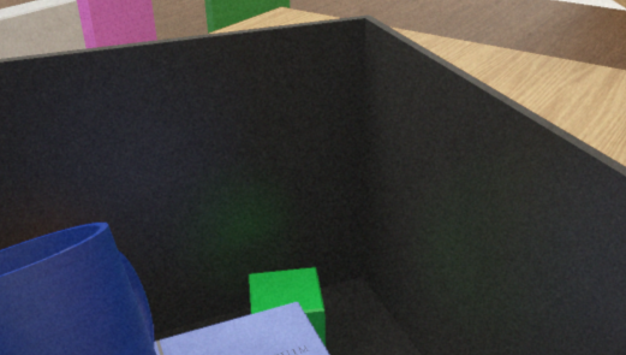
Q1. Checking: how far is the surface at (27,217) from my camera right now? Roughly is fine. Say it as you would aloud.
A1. forty-four centimetres

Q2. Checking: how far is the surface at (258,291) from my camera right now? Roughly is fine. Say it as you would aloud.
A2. forty-eight centimetres

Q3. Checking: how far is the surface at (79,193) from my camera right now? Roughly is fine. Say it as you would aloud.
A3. forty-four centimetres

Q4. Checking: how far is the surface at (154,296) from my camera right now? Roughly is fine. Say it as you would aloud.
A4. fifty centimetres

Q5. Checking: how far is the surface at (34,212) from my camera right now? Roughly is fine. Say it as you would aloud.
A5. forty-four centimetres

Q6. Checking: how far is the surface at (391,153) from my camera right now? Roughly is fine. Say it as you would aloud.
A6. forty-six centimetres

